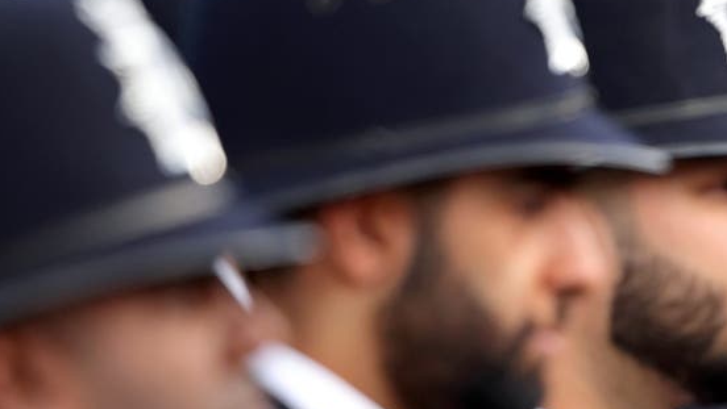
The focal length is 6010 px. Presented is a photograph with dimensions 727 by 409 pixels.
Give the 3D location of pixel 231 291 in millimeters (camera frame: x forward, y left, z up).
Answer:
(6095, 134, -88)

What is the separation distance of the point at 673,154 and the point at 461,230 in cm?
101

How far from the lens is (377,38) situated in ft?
23.0

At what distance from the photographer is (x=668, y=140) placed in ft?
26.3

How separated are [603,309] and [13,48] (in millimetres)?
1913

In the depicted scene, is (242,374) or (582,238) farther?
(582,238)

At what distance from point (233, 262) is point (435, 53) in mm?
864

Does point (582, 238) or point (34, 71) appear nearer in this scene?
point (34, 71)

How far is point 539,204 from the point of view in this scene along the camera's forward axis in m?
7.08

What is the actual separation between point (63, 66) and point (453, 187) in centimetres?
109

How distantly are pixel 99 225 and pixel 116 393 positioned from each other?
0.17 metres

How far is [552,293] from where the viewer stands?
7051 mm

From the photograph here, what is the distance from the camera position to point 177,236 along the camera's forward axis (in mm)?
5834

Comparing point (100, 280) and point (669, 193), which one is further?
point (669, 193)

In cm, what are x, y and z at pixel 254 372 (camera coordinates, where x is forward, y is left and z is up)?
(670, 12, -19)

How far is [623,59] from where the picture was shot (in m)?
8.19

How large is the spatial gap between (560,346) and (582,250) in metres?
0.36

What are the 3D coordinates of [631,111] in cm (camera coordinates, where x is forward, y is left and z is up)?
(814, -36, 13)

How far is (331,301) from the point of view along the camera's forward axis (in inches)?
267

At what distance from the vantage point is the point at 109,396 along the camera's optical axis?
5.79 meters

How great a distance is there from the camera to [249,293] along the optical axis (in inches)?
271
